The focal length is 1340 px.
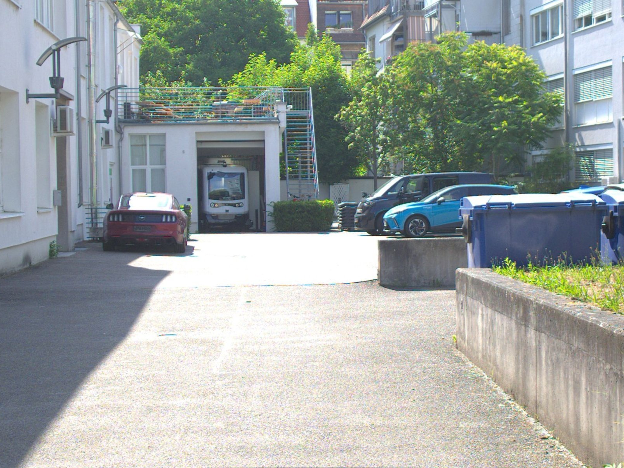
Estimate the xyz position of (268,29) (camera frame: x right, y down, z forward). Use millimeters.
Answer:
(-2566, -11914, 78139)

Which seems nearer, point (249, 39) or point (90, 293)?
point (90, 293)

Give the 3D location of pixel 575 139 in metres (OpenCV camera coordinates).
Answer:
(10.84, -3.88, 55.02)

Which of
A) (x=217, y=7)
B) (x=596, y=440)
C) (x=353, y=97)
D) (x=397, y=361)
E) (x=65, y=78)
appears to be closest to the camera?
(x=596, y=440)

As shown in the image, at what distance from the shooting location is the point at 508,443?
8030mm

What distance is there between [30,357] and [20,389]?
217cm

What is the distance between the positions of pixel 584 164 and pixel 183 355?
43571mm

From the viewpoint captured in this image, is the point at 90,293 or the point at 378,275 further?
the point at 378,275

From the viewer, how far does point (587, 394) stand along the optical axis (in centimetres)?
728

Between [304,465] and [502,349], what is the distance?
9.13 ft

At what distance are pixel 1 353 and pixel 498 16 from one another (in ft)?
170

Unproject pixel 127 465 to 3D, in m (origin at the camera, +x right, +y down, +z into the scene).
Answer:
(-1.05, 1.32, 7.64)

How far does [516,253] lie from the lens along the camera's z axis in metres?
11.7

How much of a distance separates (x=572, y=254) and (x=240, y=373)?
122 inches

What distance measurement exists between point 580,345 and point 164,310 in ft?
32.4

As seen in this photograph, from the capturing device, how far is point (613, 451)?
678 centimetres

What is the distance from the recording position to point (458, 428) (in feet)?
27.9

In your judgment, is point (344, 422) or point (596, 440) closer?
point (596, 440)

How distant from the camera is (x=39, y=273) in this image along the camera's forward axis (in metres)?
23.3

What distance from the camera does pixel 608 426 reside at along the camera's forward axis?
6848mm

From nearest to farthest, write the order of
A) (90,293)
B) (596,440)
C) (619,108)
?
(596,440) < (90,293) < (619,108)

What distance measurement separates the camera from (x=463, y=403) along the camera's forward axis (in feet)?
30.5

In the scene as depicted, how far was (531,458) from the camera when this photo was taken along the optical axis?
7653 mm
